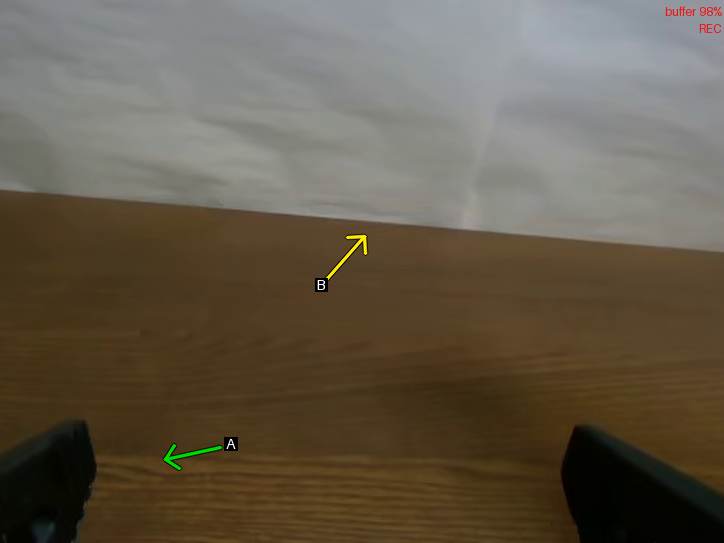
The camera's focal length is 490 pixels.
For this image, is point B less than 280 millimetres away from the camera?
no

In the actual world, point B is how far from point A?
386 millimetres

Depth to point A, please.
291 millimetres

